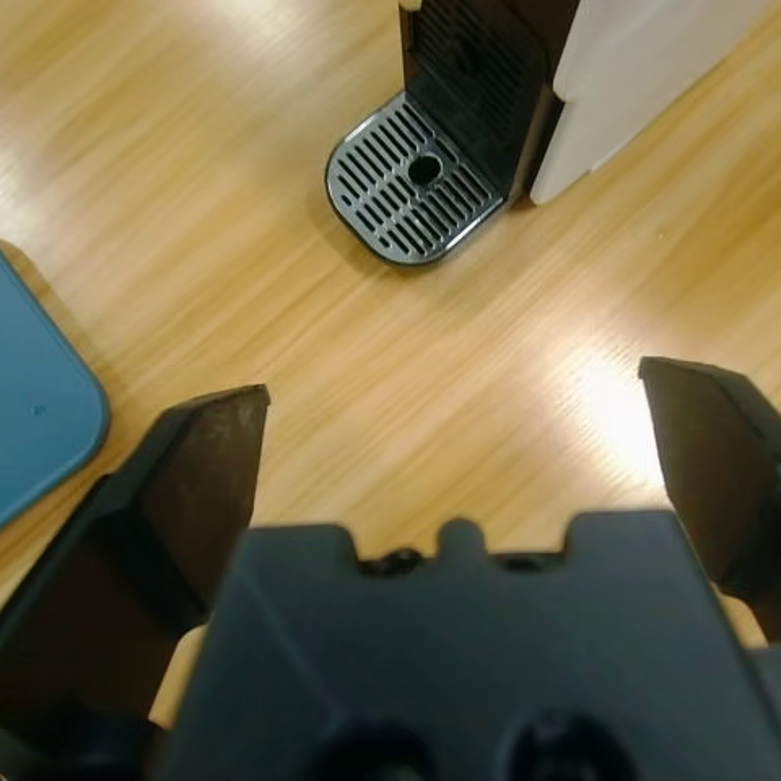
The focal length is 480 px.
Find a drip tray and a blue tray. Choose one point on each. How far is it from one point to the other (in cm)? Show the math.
Drip tray: at (405, 187), depth: about 26.9 cm
Blue tray: at (10, 407), depth: about 27.0 cm
Gap in the image plane: about 25.5 cm
Depth gap = 27.0 - 26.9 = 0.1 cm
Total distance = sqrt(gap in the image plane^2 + depth gap^2) = sqrt(25.5^2 + 0.1^2) = 25.5 cm
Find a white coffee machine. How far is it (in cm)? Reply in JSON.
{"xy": [524, 93], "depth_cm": 19.7}
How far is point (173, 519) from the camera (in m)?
0.08
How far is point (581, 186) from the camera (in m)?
0.30
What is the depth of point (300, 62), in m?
0.29
